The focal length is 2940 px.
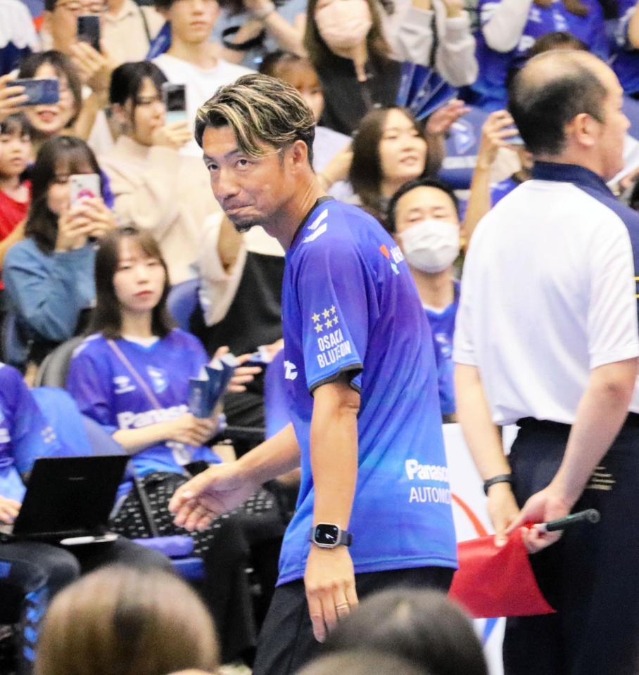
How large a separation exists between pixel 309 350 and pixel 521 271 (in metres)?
1.59

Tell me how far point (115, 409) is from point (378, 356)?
19.4ft

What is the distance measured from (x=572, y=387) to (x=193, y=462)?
4948 millimetres

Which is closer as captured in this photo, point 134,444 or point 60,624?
point 60,624

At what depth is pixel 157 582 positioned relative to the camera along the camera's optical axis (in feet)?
14.4

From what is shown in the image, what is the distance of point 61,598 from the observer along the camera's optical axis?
4355mm

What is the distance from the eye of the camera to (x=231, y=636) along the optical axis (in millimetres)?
11719

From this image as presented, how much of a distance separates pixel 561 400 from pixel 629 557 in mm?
483

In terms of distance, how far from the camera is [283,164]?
666 centimetres

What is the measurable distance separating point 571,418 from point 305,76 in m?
7.85

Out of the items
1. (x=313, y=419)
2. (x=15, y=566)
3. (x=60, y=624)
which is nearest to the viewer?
(x=60, y=624)

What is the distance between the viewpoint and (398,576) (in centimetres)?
656

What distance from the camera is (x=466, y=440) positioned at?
838cm

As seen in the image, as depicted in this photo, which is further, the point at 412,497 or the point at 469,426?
the point at 469,426

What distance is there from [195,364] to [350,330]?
652cm

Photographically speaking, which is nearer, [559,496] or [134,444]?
[559,496]

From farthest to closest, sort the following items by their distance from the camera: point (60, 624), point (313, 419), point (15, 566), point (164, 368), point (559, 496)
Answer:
point (164, 368) → point (15, 566) → point (559, 496) → point (313, 419) → point (60, 624)

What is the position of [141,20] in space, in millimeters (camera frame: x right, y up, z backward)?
(-1048, 1871, -17344)

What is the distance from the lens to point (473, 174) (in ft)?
49.9

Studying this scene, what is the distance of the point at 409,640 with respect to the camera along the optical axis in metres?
4.04

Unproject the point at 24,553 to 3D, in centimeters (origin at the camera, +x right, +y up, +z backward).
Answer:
(-107, -79, -1073)

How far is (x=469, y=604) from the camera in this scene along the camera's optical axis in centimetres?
790

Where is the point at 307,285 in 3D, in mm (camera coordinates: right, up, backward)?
(-27, 114, -6496)
